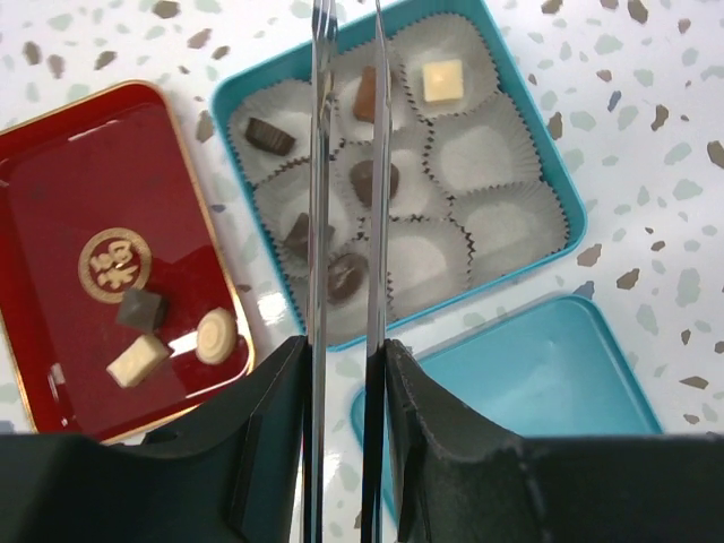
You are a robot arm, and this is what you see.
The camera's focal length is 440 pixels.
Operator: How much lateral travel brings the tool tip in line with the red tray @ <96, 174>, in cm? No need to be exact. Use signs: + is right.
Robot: -20
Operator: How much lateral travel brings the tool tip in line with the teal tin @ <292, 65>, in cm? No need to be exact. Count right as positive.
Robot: -4
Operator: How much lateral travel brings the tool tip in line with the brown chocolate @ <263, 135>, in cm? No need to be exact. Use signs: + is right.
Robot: -6
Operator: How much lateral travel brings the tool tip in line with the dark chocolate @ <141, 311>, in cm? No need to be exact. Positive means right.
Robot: -15
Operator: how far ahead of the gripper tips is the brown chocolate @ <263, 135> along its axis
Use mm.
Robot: 195
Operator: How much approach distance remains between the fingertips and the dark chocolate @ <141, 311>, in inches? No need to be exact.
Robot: 4
